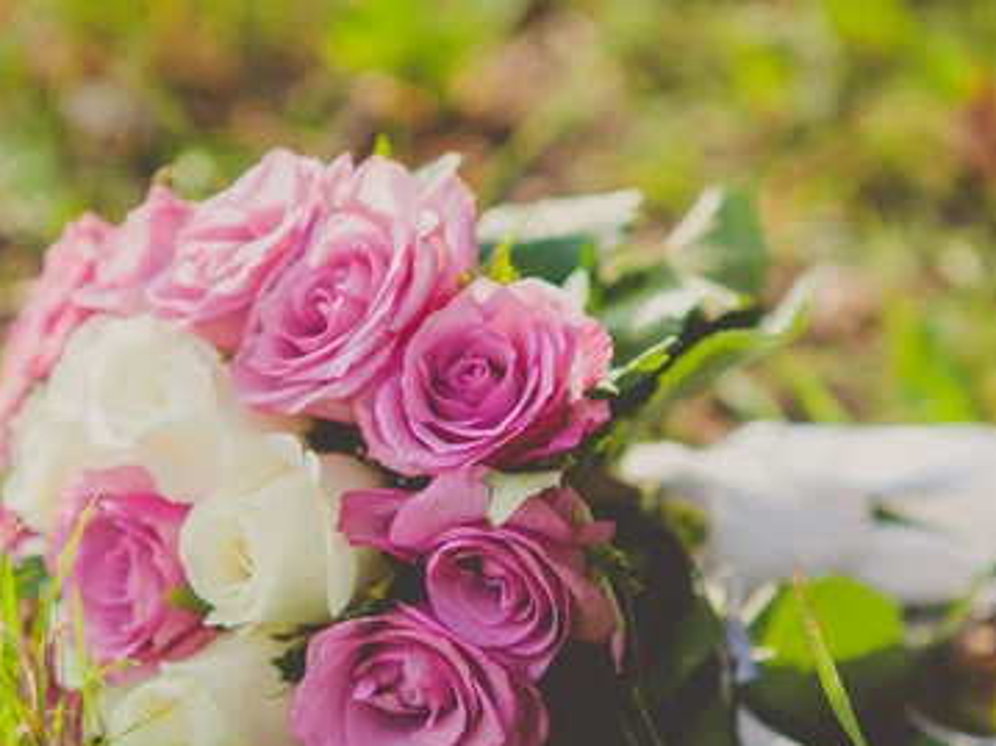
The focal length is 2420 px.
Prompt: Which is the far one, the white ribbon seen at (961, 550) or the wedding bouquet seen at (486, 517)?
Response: white ribbon

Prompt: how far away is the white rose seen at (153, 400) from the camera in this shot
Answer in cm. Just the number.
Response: 50.8

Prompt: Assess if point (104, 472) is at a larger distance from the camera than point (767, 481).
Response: No.

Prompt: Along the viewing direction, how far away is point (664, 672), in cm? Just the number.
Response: 53.4

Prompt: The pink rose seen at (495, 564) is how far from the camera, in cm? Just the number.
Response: 48.8

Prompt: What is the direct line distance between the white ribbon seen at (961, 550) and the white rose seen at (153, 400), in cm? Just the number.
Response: 22.6

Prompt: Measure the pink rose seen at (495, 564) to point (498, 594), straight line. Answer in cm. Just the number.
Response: 0.9

